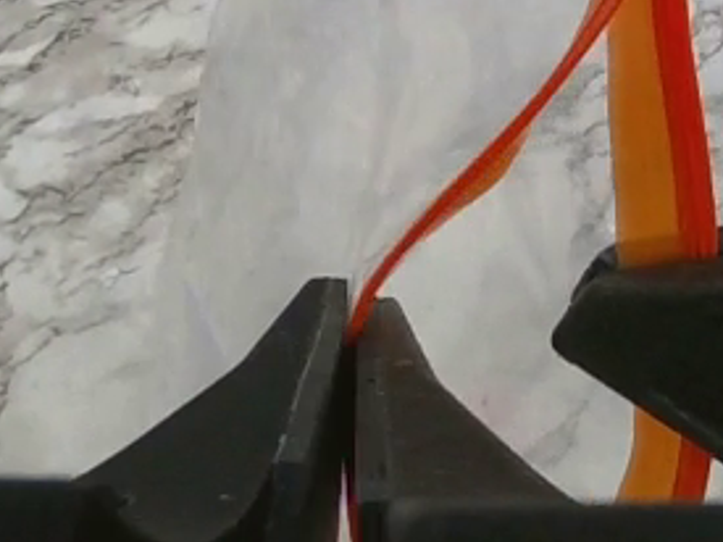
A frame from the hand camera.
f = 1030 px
**Which is nearer to the camera, would you say: the surface at [682, 243] or the surface at [598, 227]?**
the surface at [682, 243]

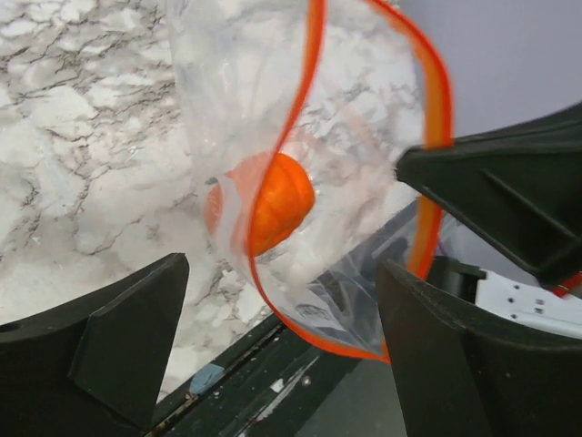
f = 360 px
**Which is nearer to the camera, would you say: the surface at [440, 19] or the surface at [495, 279]?**
the surface at [495, 279]

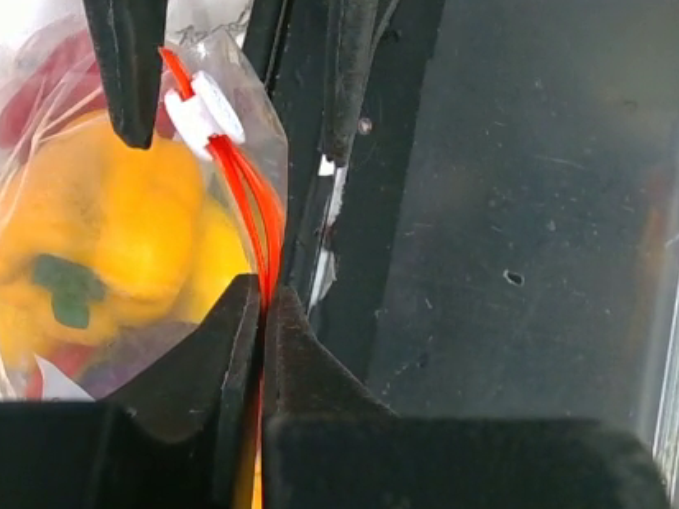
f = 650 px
**Which is nearer to the camera, would you say: the surface at [568, 424] or the surface at [533, 230]?**
the surface at [568, 424]

